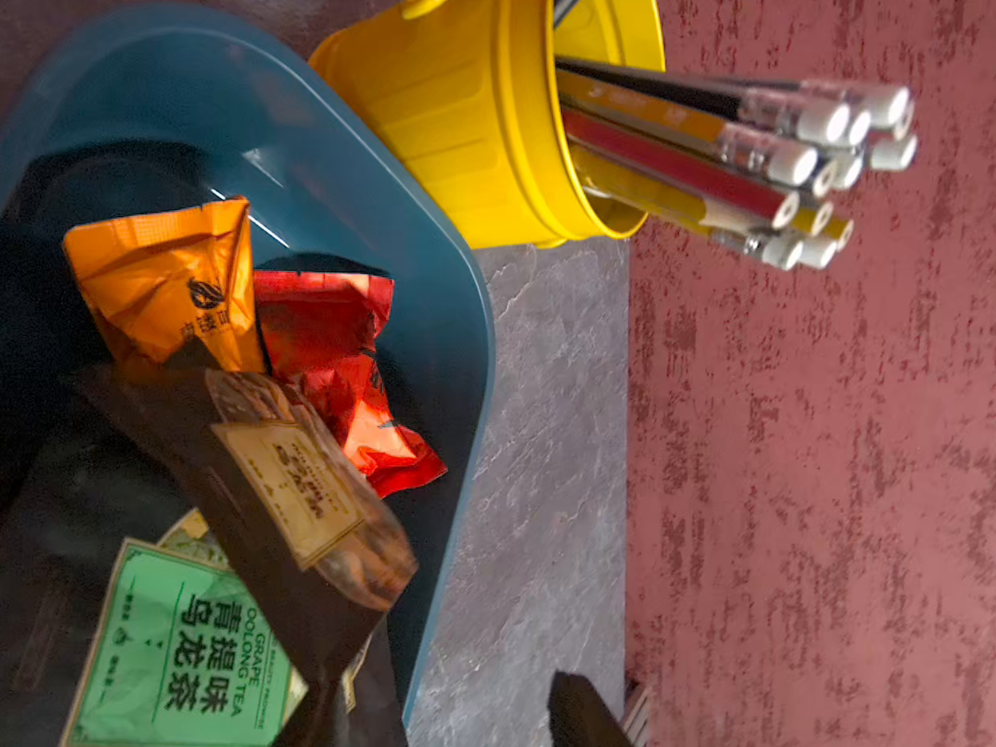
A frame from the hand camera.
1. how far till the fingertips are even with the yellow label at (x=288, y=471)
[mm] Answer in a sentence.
Only counting the approach direction, the yellow label at (x=288, y=471) is forward of the fingertip plane by 49 mm.
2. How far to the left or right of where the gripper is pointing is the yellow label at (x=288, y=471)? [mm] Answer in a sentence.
Measured sideways from the fingers, the position of the yellow label at (x=288, y=471) is 40 mm to the left.
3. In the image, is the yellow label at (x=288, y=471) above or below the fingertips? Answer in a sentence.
In the image, the yellow label at (x=288, y=471) is above the fingertips.
